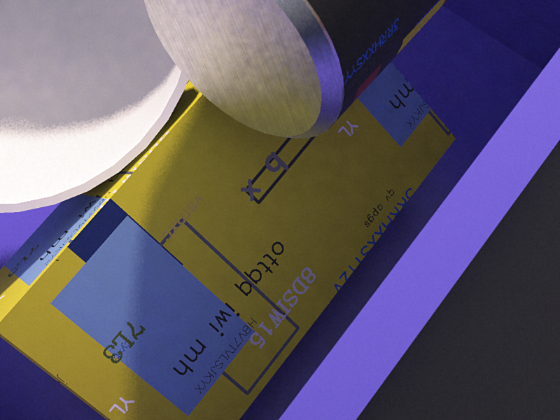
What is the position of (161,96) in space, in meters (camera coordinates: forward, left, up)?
(0.302, 0.042, 0.041)

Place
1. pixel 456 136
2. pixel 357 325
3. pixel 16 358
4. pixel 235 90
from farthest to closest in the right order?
pixel 456 136 → pixel 16 358 → pixel 235 90 → pixel 357 325

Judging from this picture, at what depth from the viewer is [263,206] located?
0.986ft

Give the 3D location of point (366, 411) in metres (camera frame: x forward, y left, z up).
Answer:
(0.354, -0.036, -0.085)

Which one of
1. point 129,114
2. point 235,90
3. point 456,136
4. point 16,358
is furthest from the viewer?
point 456,136

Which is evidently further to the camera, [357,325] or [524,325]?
[524,325]

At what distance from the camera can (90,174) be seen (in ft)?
0.968

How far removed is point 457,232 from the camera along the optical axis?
20.1 centimetres

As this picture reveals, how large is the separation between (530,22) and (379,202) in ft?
0.410

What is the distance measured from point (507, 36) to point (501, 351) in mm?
148

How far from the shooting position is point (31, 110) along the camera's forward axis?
0.321 metres

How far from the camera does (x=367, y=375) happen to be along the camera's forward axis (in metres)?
0.191

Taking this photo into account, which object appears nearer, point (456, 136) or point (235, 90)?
point (235, 90)

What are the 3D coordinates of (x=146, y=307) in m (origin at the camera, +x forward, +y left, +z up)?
(0.284, 0.045, -0.033)

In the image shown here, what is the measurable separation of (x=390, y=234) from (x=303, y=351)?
65mm

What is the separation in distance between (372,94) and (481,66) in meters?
0.108

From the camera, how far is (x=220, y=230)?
11.57 inches

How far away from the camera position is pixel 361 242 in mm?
319

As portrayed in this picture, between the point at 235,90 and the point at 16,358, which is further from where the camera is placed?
the point at 16,358

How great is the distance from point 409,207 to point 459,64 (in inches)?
3.05

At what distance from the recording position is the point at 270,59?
23.3 cm

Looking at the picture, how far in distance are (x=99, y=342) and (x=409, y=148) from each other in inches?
5.43

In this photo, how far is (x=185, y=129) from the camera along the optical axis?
11.28 inches
